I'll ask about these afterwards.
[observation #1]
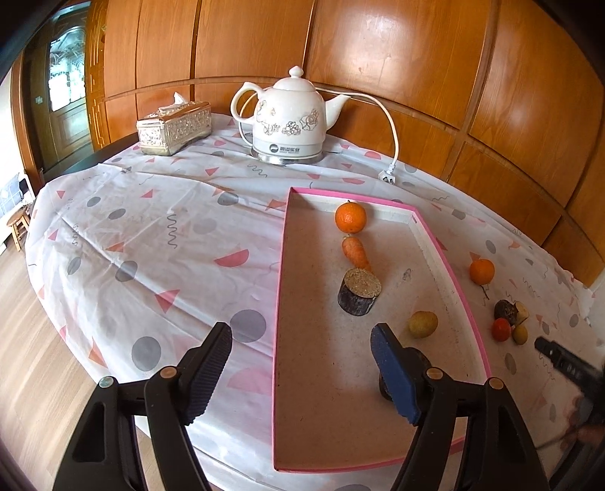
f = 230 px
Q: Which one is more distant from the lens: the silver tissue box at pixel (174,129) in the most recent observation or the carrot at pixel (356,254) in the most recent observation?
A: the silver tissue box
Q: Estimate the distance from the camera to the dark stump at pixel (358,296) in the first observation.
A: approx. 18.6 cm
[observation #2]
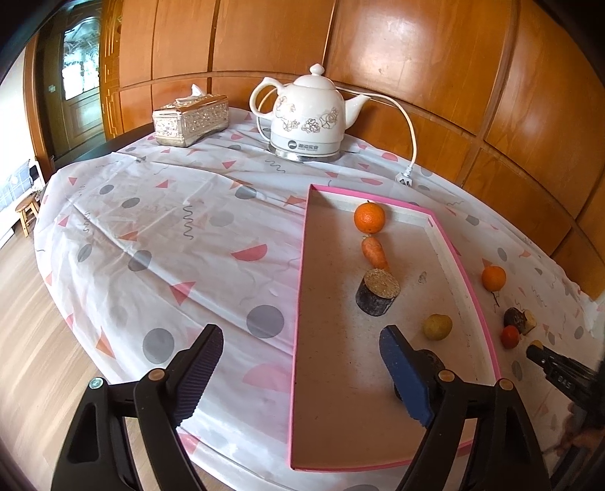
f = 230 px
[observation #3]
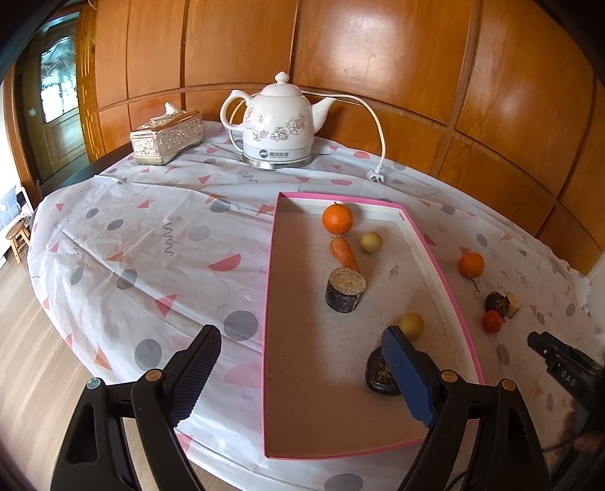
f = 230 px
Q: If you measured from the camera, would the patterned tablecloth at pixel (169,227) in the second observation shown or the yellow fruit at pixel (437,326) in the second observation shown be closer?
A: the yellow fruit
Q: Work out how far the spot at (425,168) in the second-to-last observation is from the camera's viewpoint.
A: approx. 44.2 cm
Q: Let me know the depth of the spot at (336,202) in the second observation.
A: approx. 30.2 cm
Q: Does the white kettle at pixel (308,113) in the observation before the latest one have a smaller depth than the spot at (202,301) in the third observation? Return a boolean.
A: false
